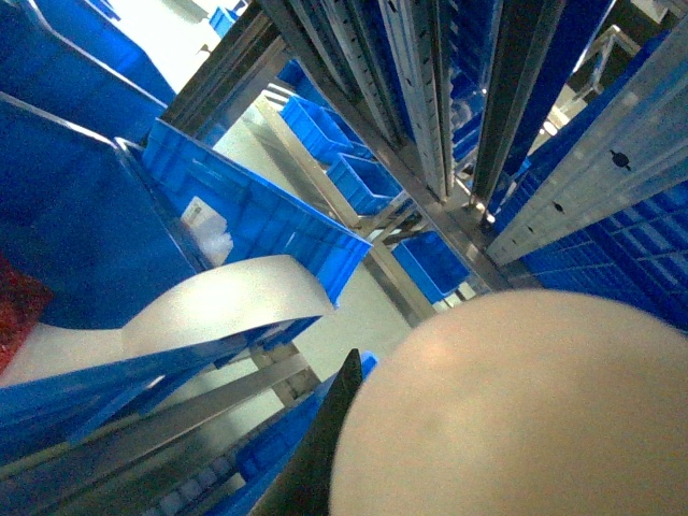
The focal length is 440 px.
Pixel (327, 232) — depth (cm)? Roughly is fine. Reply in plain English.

It's about 67cm away.

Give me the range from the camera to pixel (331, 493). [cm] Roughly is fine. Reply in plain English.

Pixel (331, 493) sits about 7cm away.

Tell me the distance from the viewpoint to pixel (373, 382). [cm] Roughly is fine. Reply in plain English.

It's about 8cm away.

